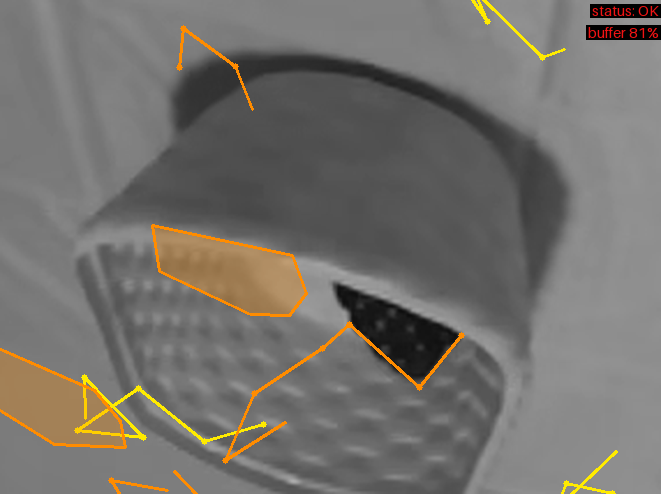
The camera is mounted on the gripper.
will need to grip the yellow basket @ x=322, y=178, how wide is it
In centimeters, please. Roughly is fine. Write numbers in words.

sixteen centimetres

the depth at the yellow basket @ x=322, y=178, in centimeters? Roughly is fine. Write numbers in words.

thirty-one centimetres

